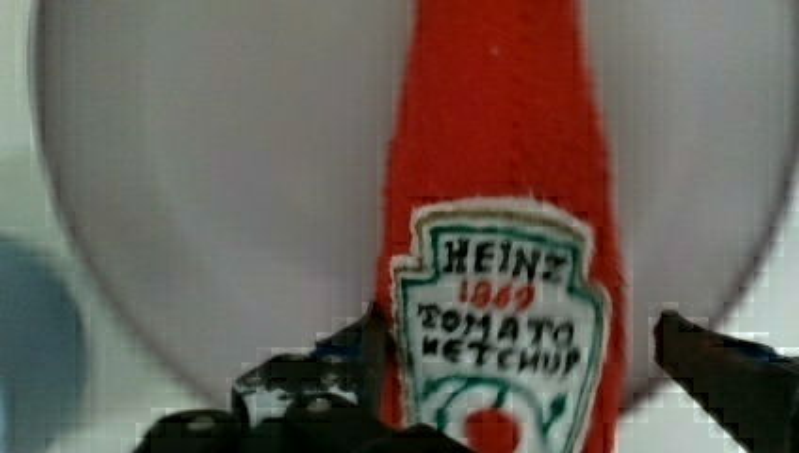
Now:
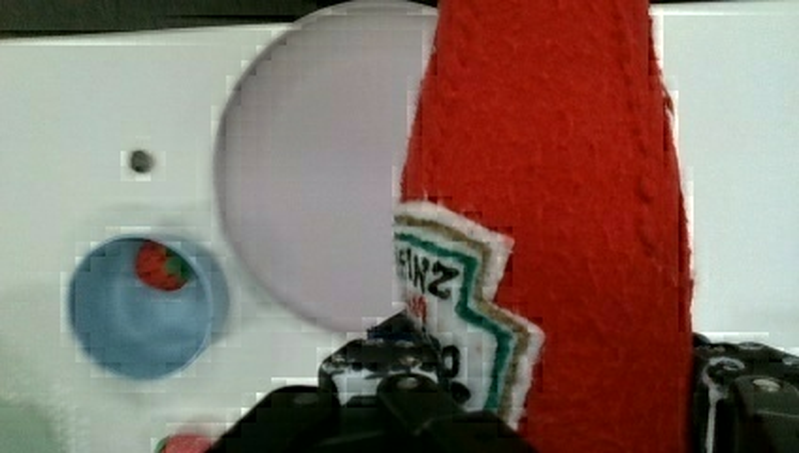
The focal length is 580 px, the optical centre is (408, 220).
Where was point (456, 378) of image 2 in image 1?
moved
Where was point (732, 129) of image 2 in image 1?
out of view
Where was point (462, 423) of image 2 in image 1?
on the gripper
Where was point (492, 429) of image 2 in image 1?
on the gripper
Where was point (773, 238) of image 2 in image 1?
out of view
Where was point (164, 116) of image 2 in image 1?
out of view
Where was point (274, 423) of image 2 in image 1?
on the gripper
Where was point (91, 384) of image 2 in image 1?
out of view
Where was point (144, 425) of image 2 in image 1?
out of view
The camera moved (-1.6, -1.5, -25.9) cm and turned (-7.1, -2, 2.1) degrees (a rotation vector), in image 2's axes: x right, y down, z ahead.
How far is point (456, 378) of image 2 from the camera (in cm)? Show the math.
Same point in image 1: it moved, so can't triangulate
Estimated depth ~ 12.0 cm
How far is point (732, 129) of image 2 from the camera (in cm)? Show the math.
Same point in image 1: out of view, so can't triangulate
Estimated depth ~ 45.4 cm
